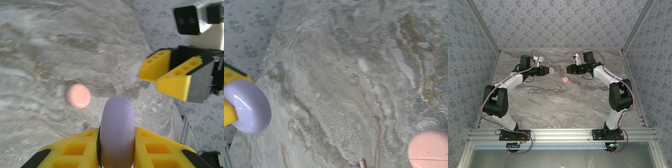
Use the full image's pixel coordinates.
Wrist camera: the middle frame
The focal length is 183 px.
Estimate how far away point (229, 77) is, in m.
0.176
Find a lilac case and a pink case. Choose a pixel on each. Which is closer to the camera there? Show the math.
Lilac case: pixel (249, 111), depth ≈ 14.3 cm
Pink case: pixel (433, 153), depth ≈ 18.4 cm
Depths: 14.3 < 18.4
Closer to the camera: lilac case
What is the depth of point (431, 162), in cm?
18.4
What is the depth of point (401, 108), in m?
0.240
